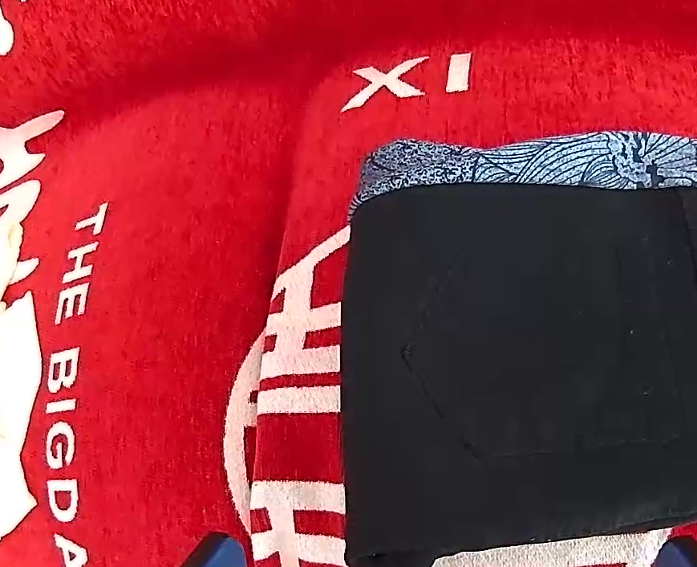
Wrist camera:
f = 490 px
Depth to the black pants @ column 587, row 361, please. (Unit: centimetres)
19.4 centimetres.
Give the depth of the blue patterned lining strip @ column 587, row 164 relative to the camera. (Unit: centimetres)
22.5 centimetres.
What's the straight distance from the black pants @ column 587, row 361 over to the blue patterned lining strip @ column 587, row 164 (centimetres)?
10.2 centimetres.
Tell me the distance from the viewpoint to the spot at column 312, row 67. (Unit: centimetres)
42.7 centimetres.
